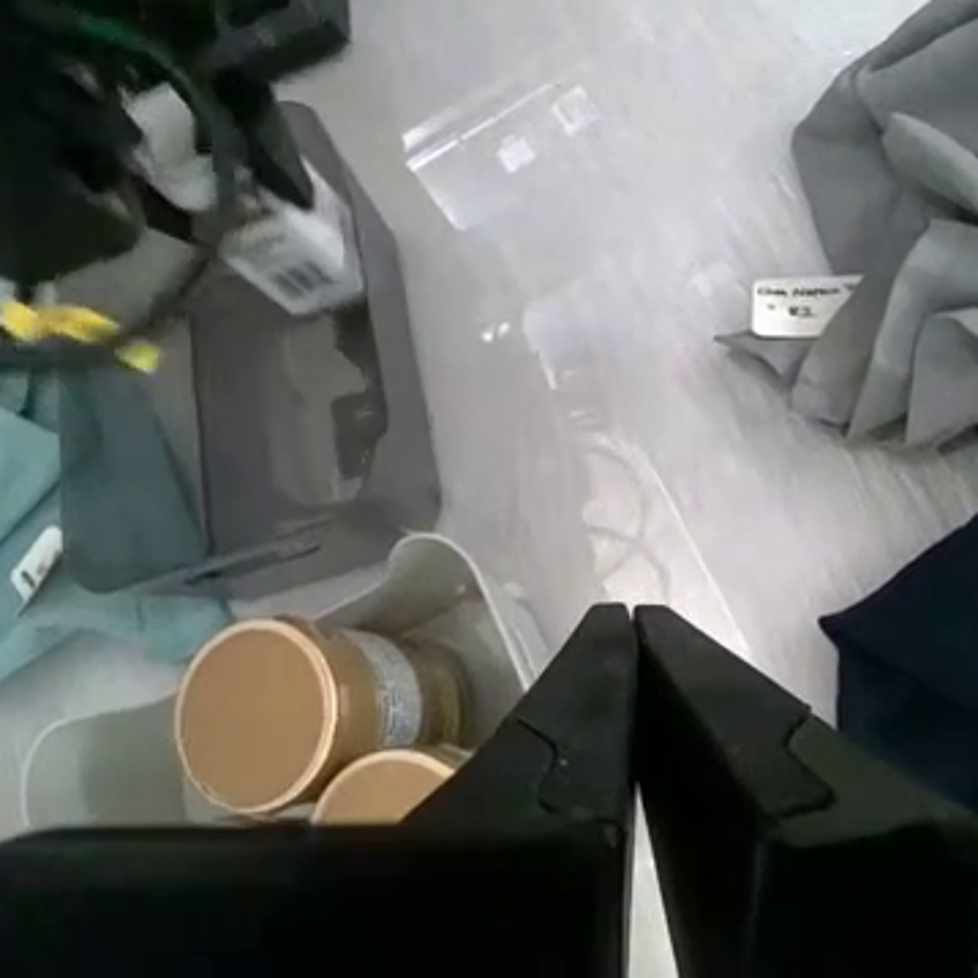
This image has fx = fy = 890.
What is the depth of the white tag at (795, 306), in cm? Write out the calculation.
True size ~ 3.5 cm
Endpoints: (753, 306), (840, 306)
Size in pixels = 840 - 753 = 87 px
Distance = focal length * true size / size in pixels = 890 * 3.5 / 87 = 35.8 cm
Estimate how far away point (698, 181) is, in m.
0.41
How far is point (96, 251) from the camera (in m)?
0.24
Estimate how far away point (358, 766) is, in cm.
25.7
